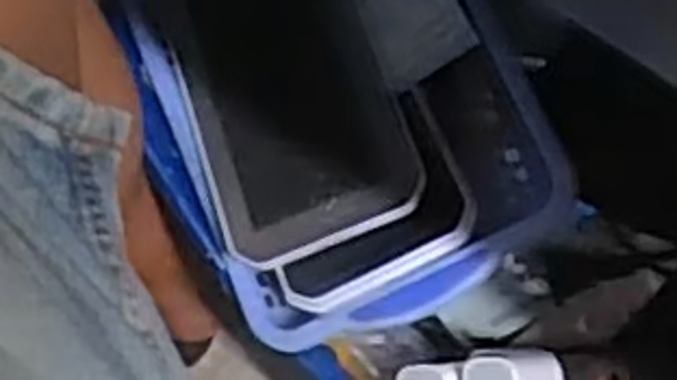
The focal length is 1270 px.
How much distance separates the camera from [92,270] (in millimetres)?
361

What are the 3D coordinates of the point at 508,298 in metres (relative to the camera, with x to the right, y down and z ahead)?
(0.085, 0.054, 0.642)

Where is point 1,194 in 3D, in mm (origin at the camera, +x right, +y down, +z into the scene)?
(-92, 1, 343)

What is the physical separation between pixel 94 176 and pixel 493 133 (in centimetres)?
27.6

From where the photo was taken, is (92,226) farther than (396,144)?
No

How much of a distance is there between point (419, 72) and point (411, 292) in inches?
4.00

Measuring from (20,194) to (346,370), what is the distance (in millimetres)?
300

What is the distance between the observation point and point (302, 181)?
1.934ft

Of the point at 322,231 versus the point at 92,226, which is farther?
the point at 322,231

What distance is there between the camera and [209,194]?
59.5 cm

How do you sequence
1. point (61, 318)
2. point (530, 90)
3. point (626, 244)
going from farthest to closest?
point (626, 244)
point (530, 90)
point (61, 318)

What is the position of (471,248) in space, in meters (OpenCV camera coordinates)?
(0.058, 0.025, 0.554)

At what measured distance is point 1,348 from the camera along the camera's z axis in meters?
0.334

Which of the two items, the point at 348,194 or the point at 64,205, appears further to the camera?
the point at 348,194

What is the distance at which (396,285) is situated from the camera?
1.849 feet

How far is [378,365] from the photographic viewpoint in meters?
0.630

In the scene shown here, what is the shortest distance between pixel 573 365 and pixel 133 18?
272 millimetres

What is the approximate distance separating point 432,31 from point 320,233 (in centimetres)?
10.7

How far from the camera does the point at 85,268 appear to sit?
1.175ft

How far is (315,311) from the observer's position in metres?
0.571

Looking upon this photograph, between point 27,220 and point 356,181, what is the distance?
253mm

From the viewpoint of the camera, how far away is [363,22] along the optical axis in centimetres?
60.2

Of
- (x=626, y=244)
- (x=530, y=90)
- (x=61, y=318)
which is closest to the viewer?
(x=61, y=318)
